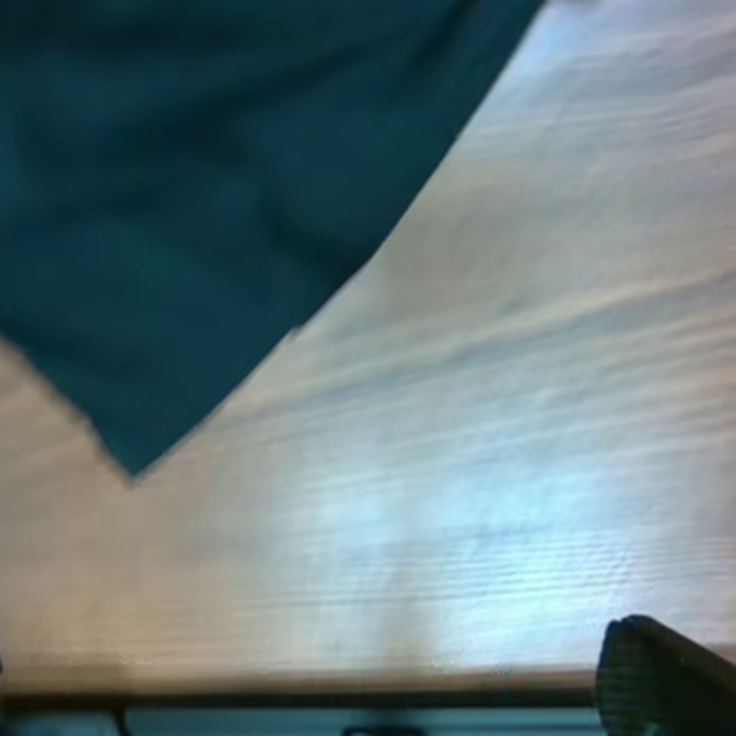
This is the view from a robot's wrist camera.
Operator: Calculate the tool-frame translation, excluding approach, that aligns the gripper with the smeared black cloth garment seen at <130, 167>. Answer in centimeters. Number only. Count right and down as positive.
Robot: [-8, -3]
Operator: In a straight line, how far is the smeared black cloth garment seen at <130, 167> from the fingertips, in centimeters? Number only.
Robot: 27
